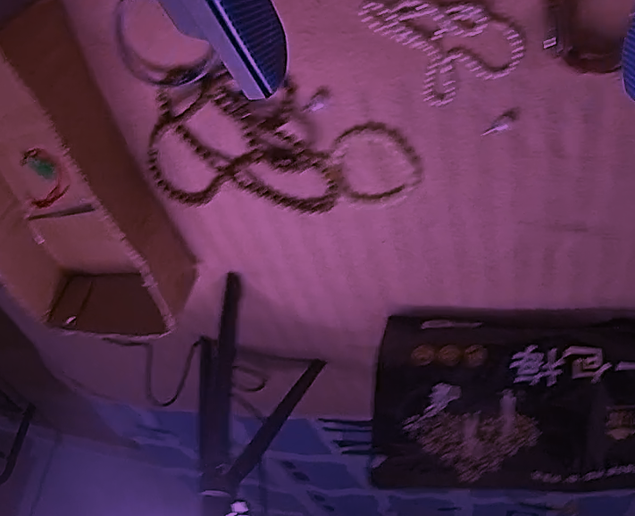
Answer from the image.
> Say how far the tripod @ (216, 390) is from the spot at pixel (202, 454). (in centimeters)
5.5
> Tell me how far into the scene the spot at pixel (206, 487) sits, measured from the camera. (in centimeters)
40.8
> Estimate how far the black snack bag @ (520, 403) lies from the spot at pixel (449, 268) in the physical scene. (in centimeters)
11.6
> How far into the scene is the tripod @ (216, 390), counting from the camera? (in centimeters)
43.8
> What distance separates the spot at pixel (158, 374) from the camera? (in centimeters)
63.3
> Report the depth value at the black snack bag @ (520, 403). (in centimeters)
38.0
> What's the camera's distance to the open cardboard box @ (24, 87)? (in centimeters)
26.7
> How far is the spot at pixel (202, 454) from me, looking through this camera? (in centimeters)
42.6
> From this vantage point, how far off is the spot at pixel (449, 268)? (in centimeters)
39.5
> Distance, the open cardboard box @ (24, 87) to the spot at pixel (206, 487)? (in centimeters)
31.2
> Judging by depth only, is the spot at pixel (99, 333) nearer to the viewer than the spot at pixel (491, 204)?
No
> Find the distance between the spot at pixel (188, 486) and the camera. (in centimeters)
106.2
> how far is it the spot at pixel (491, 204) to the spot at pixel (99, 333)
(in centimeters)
33.9
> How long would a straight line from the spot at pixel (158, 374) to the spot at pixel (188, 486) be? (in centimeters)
54.9
